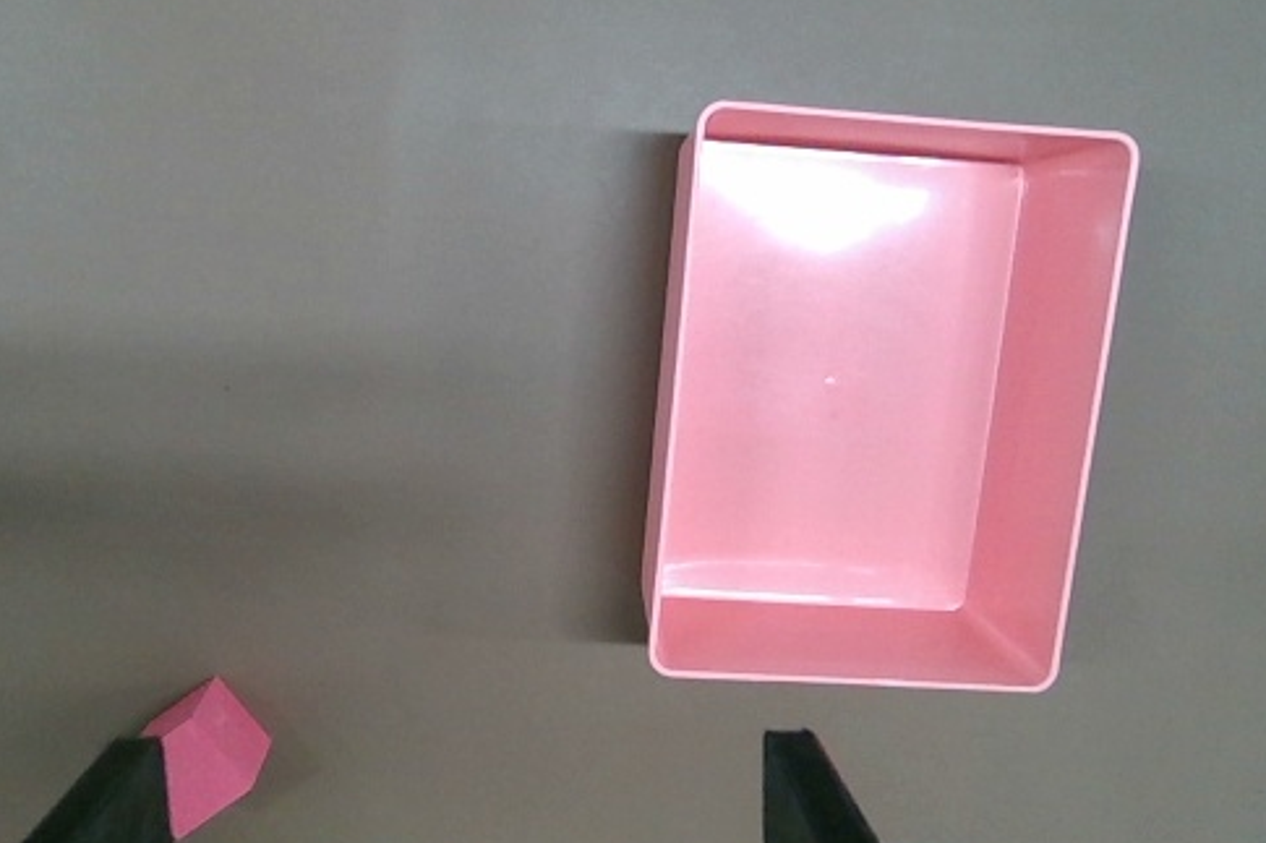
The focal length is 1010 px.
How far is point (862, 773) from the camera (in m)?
0.700
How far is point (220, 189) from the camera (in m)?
0.624
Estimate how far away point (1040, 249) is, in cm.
62.8
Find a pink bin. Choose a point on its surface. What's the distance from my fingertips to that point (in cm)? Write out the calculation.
Where the fingertips would meet: pixel (467, 747), depth: about 16.4 cm
Pink bin: pixel (880, 651), depth: about 63.0 cm
Ahead = object depth - fingertip depth = 63.0 - 16.4 = 46.6 cm
Right of the fingertips: about 22.8 cm
Down from the fingertips: about 11.0 cm
Total distance = sqrt(ahead^2 + right^2 + down^2) = sqrt(46.6^2 + 22.8^2 + 11.0^2) = 53.0 cm
